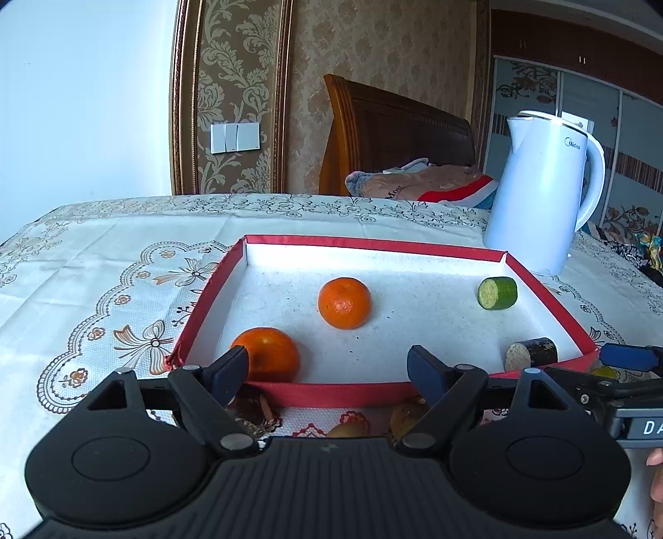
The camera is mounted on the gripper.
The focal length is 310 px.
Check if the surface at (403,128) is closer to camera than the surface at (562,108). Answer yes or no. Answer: Yes
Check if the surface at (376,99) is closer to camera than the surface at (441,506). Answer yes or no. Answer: No
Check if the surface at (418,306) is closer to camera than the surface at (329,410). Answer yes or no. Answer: No
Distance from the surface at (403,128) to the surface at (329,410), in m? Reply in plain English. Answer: roughly 1.57 m
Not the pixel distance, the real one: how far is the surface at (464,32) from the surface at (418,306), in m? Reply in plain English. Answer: Straight line: 2.78 m.
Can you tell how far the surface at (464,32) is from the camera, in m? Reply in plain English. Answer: 1.81 m.
